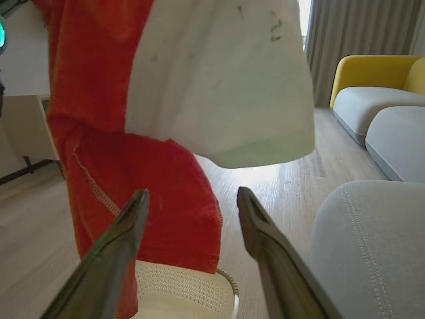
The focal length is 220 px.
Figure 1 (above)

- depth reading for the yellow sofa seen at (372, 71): 222.9cm
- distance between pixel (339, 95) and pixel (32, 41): 260.1cm
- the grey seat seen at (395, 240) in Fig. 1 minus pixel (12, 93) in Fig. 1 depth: -84.8cm
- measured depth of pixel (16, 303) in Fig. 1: 55.4cm
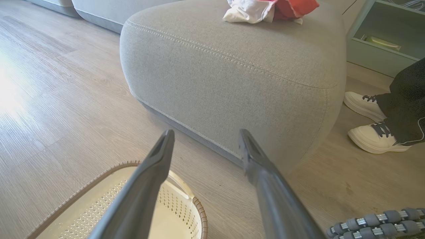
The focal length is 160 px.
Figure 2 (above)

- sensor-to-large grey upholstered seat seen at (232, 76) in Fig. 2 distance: 29.8cm
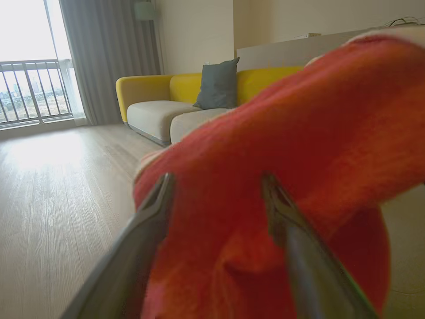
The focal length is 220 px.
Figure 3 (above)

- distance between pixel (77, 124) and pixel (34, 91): 61.0cm
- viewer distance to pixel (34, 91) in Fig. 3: 270.9cm
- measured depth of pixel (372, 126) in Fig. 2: 62.2cm
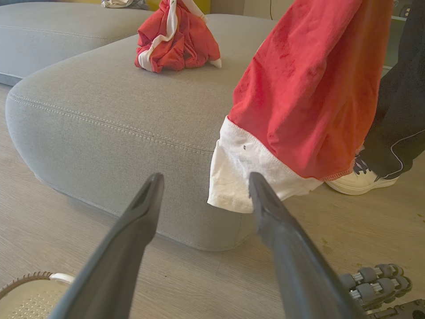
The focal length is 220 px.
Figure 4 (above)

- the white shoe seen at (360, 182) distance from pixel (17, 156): 115.6cm
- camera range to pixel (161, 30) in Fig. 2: 35.3cm
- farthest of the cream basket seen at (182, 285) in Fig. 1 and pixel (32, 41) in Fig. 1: pixel (32, 41) in Fig. 1
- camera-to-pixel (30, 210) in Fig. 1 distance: 96.1cm
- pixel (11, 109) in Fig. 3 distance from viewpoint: 262.5cm
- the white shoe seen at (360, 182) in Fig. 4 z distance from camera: 67.6cm
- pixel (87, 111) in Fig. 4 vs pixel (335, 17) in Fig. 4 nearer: pixel (335, 17) in Fig. 4
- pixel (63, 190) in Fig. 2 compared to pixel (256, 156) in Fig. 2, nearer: pixel (256, 156) in Fig. 2
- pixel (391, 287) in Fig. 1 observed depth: 27.9cm
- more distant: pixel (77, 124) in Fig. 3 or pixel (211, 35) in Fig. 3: pixel (77, 124) in Fig. 3
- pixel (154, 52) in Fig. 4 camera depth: 38.8cm
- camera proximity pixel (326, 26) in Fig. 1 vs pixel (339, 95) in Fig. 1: pixel (339, 95) in Fig. 1
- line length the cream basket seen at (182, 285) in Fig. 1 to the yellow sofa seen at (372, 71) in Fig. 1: 261.3cm
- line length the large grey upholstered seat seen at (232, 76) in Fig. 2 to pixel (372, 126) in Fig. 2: 68.7cm
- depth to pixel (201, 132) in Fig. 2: 43.0cm
